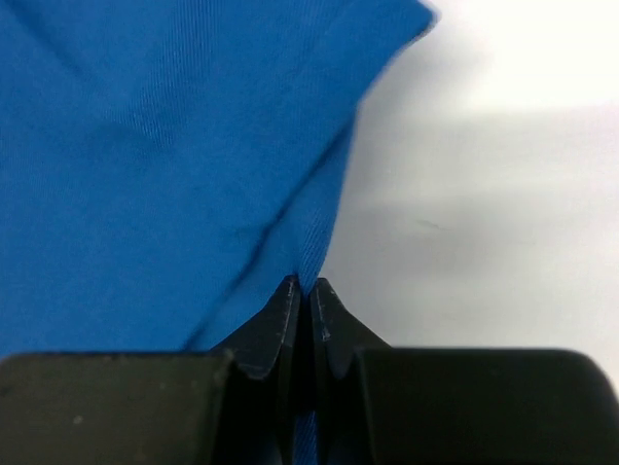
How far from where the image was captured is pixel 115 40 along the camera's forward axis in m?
0.18

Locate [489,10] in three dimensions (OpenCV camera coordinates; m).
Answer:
(0.083, -0.102, 0.185)

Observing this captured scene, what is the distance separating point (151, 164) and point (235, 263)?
0.06m

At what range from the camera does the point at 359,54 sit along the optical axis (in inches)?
5.98

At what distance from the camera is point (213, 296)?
0.18 m

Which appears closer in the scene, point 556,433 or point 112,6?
point 556,433

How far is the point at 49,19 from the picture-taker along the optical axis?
184 mm

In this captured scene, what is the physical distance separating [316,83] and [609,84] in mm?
139

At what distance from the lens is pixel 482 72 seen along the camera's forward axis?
18.9 cm

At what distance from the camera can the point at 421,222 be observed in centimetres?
19.9

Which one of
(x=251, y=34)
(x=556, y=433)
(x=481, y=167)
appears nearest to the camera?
(x=556, y=433)

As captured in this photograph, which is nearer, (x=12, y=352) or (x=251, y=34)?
(x=251, y=34)

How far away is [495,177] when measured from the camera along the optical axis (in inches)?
7.65

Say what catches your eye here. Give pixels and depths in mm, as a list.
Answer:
- trousers [155, 138]: 180 mm

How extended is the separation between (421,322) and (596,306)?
0.280 feet

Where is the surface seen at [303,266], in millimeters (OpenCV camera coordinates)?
(-2, 12, 141)

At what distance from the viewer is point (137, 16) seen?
173 millimetres

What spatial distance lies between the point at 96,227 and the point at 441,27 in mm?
190
